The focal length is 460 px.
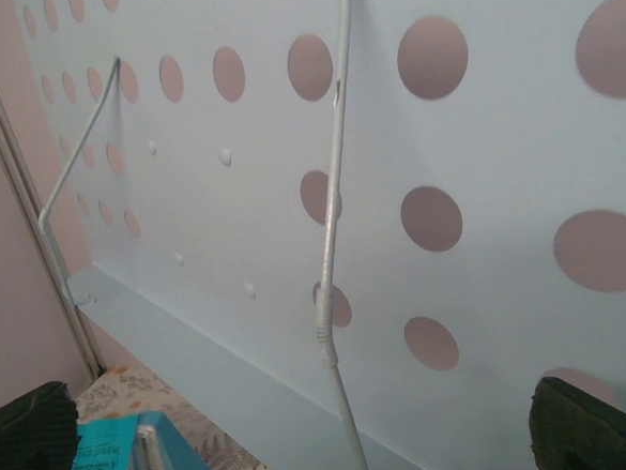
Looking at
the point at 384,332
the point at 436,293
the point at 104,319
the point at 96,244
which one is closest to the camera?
the point at 436,293

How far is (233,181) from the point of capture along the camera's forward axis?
196 mm

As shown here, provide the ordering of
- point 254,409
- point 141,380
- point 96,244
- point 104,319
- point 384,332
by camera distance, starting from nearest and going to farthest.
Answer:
point 384,332 < point 254,409 < point 104,319 < point 96,244 < point 141,380

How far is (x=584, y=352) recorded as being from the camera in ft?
0.37

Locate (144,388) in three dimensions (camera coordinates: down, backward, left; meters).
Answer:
(0.320, -0.940, 0.352)

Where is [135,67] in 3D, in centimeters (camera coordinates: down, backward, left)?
(-8.1, -22.1, 8.7)

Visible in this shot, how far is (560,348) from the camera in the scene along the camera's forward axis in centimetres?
11.8

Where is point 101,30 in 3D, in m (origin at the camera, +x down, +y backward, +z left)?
(-0.105, -0.233, 0.109)

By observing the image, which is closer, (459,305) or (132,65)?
(459,305)

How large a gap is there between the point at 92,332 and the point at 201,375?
905mm

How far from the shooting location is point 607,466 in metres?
0.07

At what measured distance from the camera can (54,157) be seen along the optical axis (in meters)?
0.83

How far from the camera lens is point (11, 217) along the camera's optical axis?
2.843 ft

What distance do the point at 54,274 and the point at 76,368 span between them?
227mm

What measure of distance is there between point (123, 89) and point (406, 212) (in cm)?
17.4

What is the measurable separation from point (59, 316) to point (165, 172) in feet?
2.94

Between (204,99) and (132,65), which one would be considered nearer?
(204,99)

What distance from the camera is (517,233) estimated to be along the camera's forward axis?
0.12 metres

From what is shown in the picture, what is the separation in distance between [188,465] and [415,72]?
627mm

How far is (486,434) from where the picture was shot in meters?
0.14

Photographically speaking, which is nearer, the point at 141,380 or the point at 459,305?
the point at 459,305

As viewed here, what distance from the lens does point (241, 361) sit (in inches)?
9.64

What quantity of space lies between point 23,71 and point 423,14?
86.8cm
